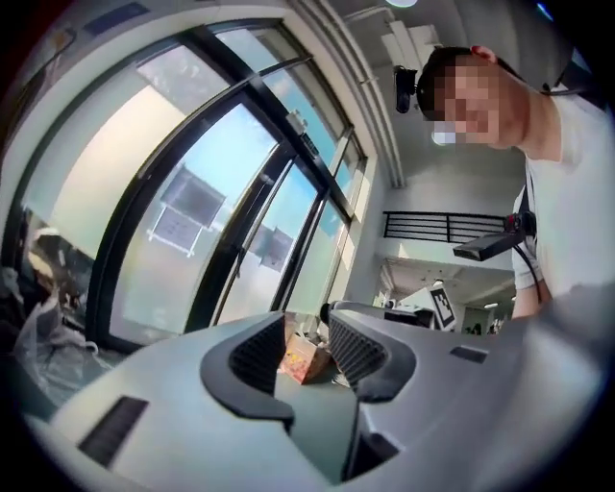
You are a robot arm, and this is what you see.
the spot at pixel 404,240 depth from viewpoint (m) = 2.865
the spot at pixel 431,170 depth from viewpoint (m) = 3.076
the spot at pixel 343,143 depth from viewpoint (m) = 2.232
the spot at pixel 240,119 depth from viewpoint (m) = 0.995
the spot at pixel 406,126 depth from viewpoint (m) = 2.497
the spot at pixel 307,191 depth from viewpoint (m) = 1.743
